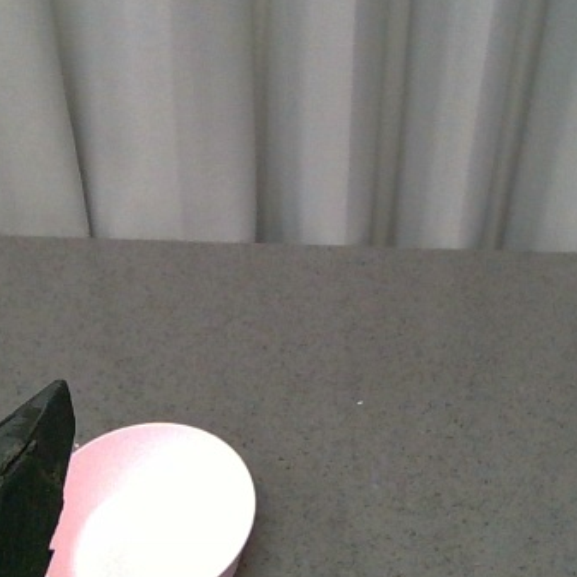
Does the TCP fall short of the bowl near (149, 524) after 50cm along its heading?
No
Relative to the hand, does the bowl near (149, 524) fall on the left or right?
Left
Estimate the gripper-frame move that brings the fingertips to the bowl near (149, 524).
9.0cm to the left / 28.7cm down / 19.8cm forward
